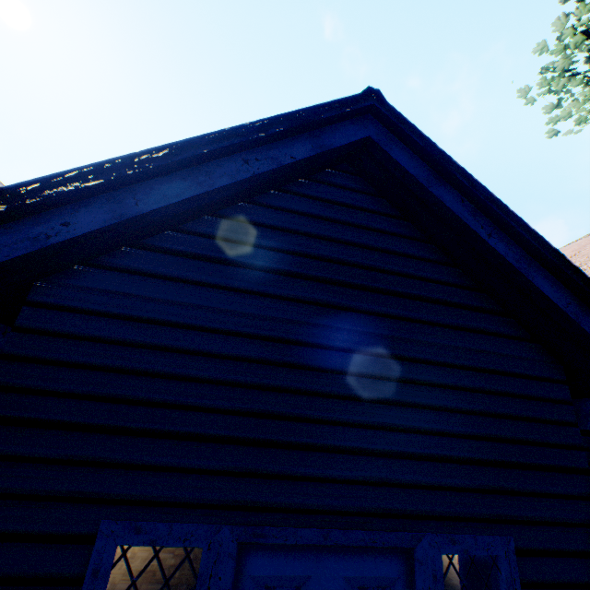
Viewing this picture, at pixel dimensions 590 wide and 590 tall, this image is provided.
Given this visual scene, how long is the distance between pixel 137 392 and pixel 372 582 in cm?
179

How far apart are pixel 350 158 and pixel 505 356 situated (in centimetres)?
223

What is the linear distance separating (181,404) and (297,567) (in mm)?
1141

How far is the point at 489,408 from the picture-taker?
227cm

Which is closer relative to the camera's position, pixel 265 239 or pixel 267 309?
pixel 267 309

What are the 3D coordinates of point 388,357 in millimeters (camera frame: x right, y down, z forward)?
(711, 473, 2240)

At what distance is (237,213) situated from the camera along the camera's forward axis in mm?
2410

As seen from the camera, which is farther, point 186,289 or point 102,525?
point 186,289

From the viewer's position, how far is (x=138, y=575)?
17.5ft

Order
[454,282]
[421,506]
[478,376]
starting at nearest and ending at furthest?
[421,506], [478,376], [454,282]

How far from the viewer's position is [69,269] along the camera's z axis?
1.96 metres

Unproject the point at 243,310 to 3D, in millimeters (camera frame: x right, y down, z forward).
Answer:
(-369, 110, 2125)

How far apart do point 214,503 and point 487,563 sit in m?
2.79

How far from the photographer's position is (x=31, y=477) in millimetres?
1546

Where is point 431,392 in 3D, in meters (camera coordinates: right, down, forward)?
(1.03, 0.73, 2.21)

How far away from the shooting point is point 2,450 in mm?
1559

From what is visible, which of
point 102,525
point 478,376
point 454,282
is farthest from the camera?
point 454,282

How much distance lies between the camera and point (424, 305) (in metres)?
2.48

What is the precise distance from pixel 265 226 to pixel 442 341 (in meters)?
1.71

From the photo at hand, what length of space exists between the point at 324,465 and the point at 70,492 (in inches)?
55.3

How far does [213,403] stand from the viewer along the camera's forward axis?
6.11 feet

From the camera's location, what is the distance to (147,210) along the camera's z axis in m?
1.67
